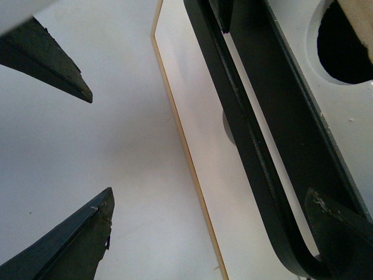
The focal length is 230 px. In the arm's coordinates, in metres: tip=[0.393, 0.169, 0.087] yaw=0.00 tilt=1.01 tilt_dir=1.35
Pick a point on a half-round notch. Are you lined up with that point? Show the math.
Half-round notch: pixel (349, 41)
Where the gripper would land if lowered straight down: (143, 225)
Error right in the image ≈ 0.037 m
Error up in the image ≈ 0.050 m
Image right, in the arm's axes = (cos(yaw), sin(yaw)) = (cos(0.00), sin(0.00)) = (1.000, 0.000)
Image up, in the arm's axes = (-sin(yaw), cos(yaw)) = (0.000, 1.000)
Move = error right × image right + error up × image up = 0.037 × (1.000, 0.000) + 0.050 × (0.000, 1.000) = (0.037, 0.050) m
New position = tip + move = (0.393, 0.169) + (0.037, 0.050) = (0.430, 0.219) m
Distance to move = √(0.037² + 0.050²) = 0.062 m
Lined up (within 0.02 m)? 0.062 ≥ 0.02, so no
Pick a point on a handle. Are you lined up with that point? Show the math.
Handle: pixel (257, 146)
Where the gripper would land if lowered straight down: (143, 225)
Error right in the image ≈ 0.014 m
Error up in the image ≈ 0.016 m
Image right, in the arm's axes = (cos(yaw), sin(yaw)) = (cos(0.00), sin(0.00)) = (1.000, 0.000)
Image up, in the arm's axes = (-sin(yaw), cos(yaw)) = (0.000, 1.000)
Move = error right × image right + error up × image up = 0.014 × (1.000, 0.000) + 0.016 × (0.000, 1.000) = (0.014, 0.016) m
New position = tip + move = (0.393, 0.169) + (0.014, 0.016) = (0.407, 0.185) m
Distance to move = √(0.014² + 0.016²) = 0.021 m
Lined up (within 0.02 m)? 0.021 ≥ 0.02, so no
